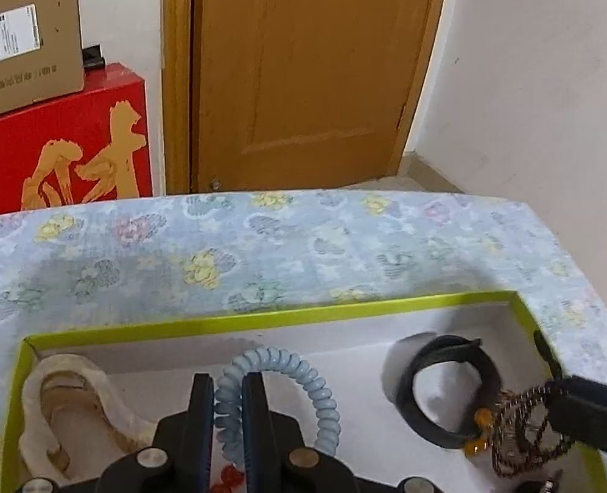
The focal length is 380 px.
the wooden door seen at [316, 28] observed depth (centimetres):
83
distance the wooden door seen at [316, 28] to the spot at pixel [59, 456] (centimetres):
97
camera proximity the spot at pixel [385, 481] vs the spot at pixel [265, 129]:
spot at pixel [385, 481]
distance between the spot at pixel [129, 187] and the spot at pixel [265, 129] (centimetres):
41
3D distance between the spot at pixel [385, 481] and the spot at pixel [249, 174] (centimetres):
93
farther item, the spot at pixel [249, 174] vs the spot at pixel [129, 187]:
spot at pixel [249, 174]
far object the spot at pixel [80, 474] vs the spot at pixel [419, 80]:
spot at pixel [419, 80]
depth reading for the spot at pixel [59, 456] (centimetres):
10
